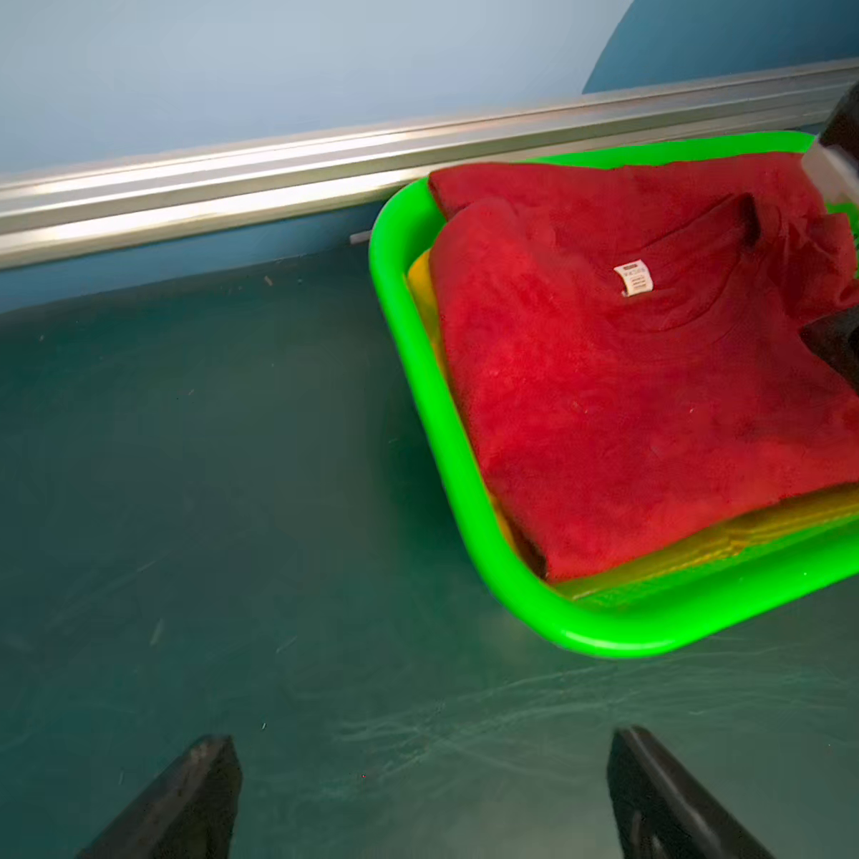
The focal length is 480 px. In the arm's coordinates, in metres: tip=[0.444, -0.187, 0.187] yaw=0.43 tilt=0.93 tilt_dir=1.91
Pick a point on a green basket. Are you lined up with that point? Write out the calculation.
Green basket: at (640, 636)
Where the gripper would land, going straight down: (390, 702)
Error right in the image ≈ 0.092 m
Error up in the image ≈ 0.021 m
Image right, in the arm's axes = (cos(yaw), sin(yaw)) = (cos(0.43), sin(0.43)) = (0.909, 0.417)
Image up, in the arm's axes = (-sin(yaw), cos(yaw)) = (-0.417, 0.909)
Move = error right × image right + error up × image up = 0.092 × (0.909, 0.417) + 0.021 × (-0.417, 0.909) = (0.075, 0.057) m
Goal = tip + move = (0.444, -0.187) + (0.075, 0.057) = (0.519, -0.130) m
Length of the move = √(0.075² + 0.057²) = 0.094 m
Lined up (within 0.02 m)? 0.094 ≥ 0.02, so no
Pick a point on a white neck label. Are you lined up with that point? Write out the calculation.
White neck label: at (635, 278)
Where the gripper would land, going straight down: (390, 702)
Error right in the image ≈ 0.146 m
Error up in the image ≈ 0.226 m
Image right, in the arm's axes = (cos(yaw), sin(yaw)) = (cos(0.43), sin(0.43)) = (0.909, 0.417)
Image up, in the arm's axes = (-sin(yaw), cos(yaw)) = (-0.417, 0.909)
Move = error right × image right + error up × image up = 0.146 × (0.909, 0.417) + 0.226 × (-0.417, 0.909) = (0.038, 0.266) m
Goal = tip + move = (0.444, -0.187) + (0.038, 0.266) = (0.482, 0.079) m
Length of the move = √(0.038² + 0.266²) = 0.269 m
Lined up (within 0.02 m)? 0.269 ≥ 0.02, so no
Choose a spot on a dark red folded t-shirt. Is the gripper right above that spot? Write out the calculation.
Dark red folded t-shirt: at (603, 401)
Where the gripper would land, going straight down: (390, 702)
Error right in the image ≈ 0.112 m
Error up in the image ≈ 0.141 m
Image right, in the arm's axes = (cos(yaw), sin(yaw)) = (cos(0.43), sin(0.43)) = (0.909, 0.417)
Image up, in the arm's axes = (-sin(yaw), cos(yaw)) = (-0.417, 0.909)
Move = error right × image right + error up × image up = 0.112 × (0.909, 0.417) + 0.141 × (-0.417, 0.909) = (0.043, 0.175) m
Goal = tip + move = (0.444, -0.187) + (0.043, 0.175) = (0.487, -0.012) m
Length of the move = √(0.043² + 0.175²) = 0.180 m
Lined up (within 0.02 m)? 0.180 ≥ 0.02, so no
